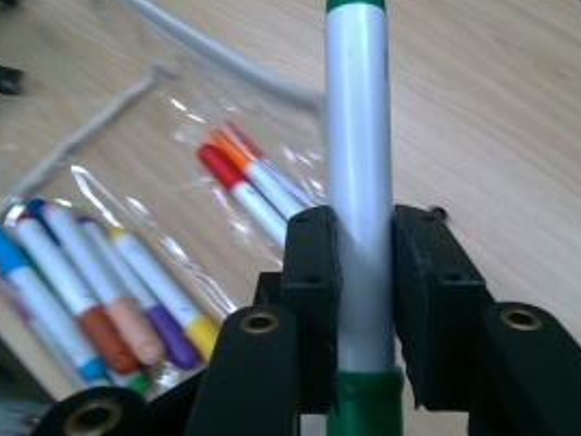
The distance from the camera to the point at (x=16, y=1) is 16.9 inches.
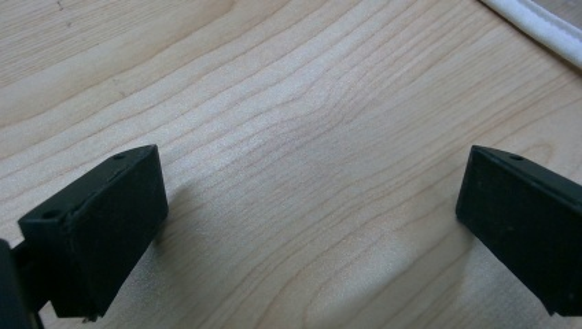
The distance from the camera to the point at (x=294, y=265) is 3.5 inches.
